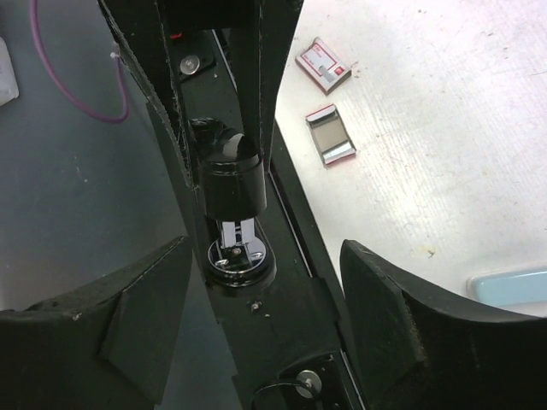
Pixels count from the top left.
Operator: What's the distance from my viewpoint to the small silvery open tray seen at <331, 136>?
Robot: Approximately 41.6 cm.
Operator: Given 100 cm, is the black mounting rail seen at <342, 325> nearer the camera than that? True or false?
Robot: True
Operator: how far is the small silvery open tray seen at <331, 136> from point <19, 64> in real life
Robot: Approximately 56.3 cm.
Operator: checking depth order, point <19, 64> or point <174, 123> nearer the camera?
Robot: Point <174, 123> sits closer.
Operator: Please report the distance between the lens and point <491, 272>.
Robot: Point <491, 272> sits about 35.3 cm away.
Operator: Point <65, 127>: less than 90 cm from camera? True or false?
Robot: True
